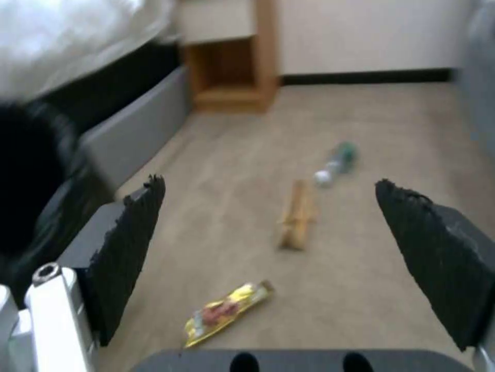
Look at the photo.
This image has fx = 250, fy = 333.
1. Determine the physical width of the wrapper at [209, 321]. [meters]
Approximately 0.054m.
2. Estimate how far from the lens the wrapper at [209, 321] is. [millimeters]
Looks like 528mm.
